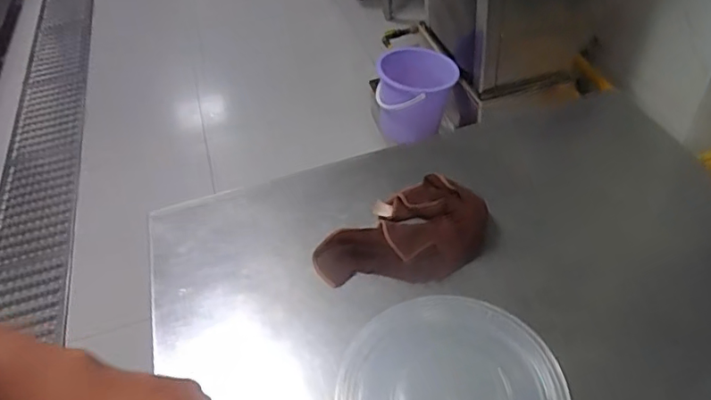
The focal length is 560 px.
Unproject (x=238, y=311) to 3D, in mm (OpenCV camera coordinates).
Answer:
(-148, 140, 708)

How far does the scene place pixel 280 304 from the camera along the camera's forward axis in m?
0.716

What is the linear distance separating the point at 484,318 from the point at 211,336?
0.326 meters

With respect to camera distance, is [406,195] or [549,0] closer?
[406,195]

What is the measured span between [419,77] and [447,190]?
101.8cm

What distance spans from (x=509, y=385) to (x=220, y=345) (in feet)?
1.094

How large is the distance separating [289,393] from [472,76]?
4.576 ft

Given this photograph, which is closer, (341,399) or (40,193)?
(341,399)

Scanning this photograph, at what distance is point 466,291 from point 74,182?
197.6 cm

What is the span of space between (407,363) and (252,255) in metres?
0.270

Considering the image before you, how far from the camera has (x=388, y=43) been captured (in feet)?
8.685

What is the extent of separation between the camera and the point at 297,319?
69.8 cm

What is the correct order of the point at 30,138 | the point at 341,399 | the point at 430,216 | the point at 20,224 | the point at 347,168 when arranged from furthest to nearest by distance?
the point at 30,138 → the point at 20,224 → the point at 347,168 → the point at 430,216 → the point at 341,399

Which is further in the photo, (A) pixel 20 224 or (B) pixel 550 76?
(A) pixel 20 224

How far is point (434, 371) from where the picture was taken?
0.613 meters

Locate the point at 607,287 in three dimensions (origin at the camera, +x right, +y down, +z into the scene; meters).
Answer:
(0.334, 0.117, 0.744)

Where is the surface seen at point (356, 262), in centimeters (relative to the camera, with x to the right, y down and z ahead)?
(0.2, 8.2, 73.8)

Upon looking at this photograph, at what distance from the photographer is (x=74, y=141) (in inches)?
97.10

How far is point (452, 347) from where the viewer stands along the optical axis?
2.055 ft

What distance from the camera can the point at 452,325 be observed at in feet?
2.119

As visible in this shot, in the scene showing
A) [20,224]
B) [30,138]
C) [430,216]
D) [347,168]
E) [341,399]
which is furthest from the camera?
[30,138]

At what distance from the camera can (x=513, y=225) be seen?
0.764 meters

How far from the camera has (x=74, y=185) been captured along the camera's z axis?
2.196 m
